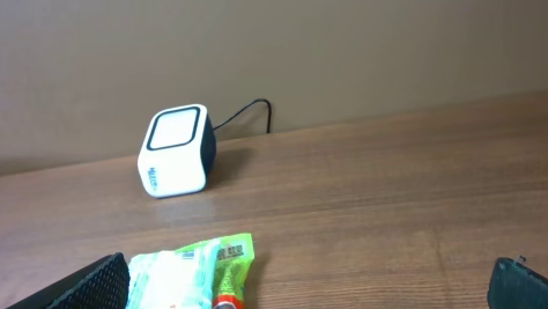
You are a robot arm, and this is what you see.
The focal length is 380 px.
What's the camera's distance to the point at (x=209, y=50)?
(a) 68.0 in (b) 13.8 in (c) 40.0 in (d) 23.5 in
d
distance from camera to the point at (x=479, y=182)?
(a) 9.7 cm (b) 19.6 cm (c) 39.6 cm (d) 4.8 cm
c
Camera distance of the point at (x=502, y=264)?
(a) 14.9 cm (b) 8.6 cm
b
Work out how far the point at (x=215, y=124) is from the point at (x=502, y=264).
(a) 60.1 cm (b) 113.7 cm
a
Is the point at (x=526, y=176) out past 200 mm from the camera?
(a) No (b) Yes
b
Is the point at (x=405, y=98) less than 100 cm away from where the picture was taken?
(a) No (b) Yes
b
